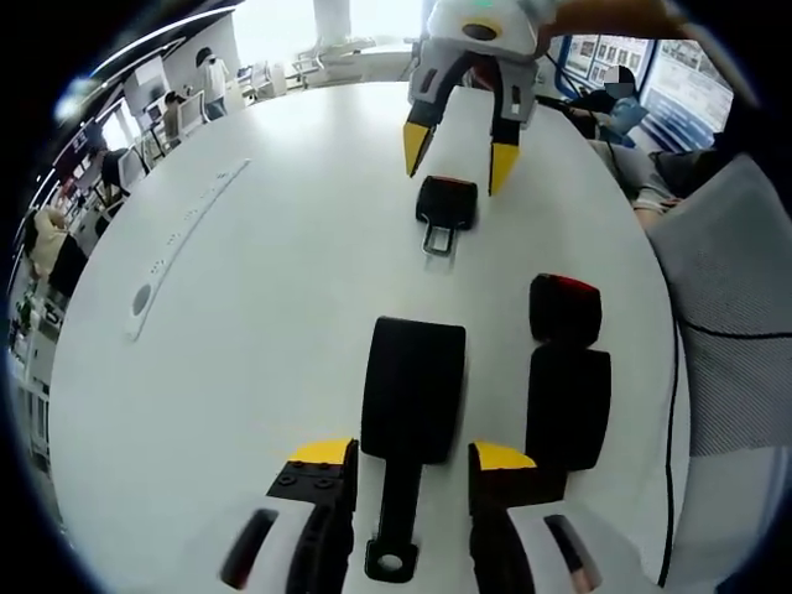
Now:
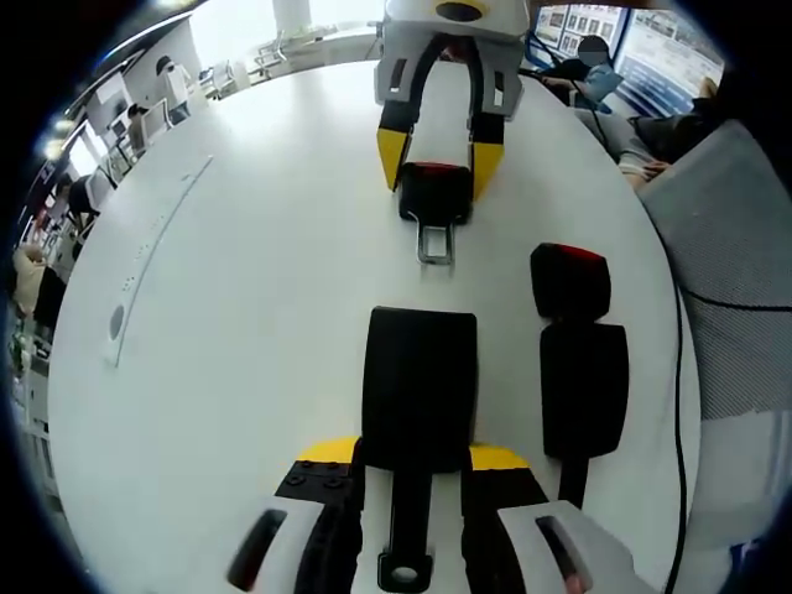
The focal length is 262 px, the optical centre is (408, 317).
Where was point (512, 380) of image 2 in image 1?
[502, 393]
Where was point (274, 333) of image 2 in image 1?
[295, 329]
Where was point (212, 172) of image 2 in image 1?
[246, 173]
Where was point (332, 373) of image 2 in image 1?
[344, 369]
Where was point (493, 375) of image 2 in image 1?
[485, 386]
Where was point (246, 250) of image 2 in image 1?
[276, 252]
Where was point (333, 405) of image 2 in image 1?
[341, 397]
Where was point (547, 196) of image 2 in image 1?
[555, 227]
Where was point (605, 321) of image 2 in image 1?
[593, 347]
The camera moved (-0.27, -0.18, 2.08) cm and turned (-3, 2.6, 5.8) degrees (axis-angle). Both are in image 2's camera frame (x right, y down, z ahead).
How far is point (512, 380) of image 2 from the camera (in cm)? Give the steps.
In image 1: (502, 393)
Lens distortion: too large to triangulate
Depth: about 13.7 cm
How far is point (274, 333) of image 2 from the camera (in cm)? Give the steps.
In image 1: (295, 329)
Lens distortion: too large to triangulate
Depth: about 14.6 cm
